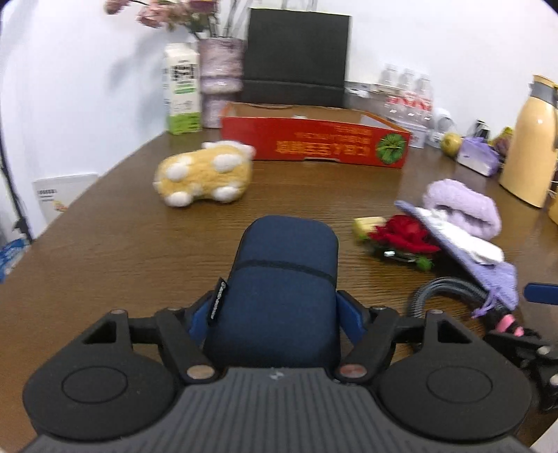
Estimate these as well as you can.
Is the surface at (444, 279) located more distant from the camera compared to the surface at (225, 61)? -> Nope
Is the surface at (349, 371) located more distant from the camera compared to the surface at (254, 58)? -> Nope
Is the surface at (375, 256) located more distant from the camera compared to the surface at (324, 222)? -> Nope
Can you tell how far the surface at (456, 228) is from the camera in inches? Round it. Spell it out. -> Nine inches
